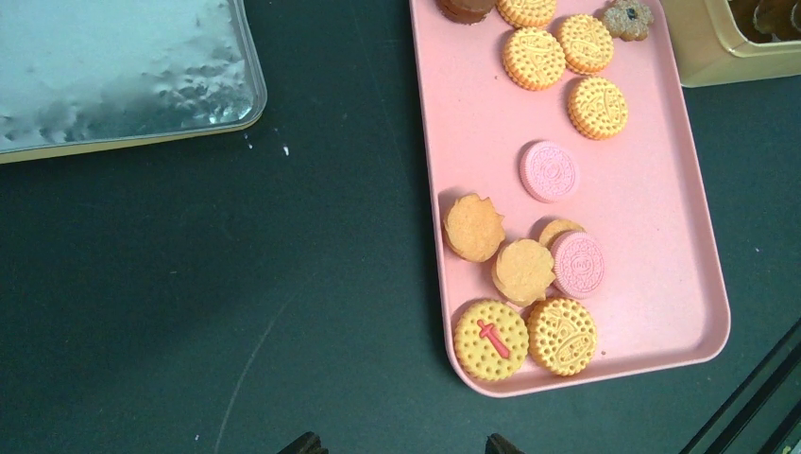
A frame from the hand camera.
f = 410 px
Query: Which way, up or down in the image, would the pink tray at (x=661, y=237) have to slide to end up at the cookie at (x=535, y=60)?
A. down
B. up
Result: B
Query: In terms of the image's left and right, which way does the pink tray at (x=661, y=237) go to reach the cookie at (x=535, y=60)?
A. right
B. left
Result: B
Query: width of the cookie at (x=535, y=60) less than 75 mm?
A. Yes
B. No
Result: A
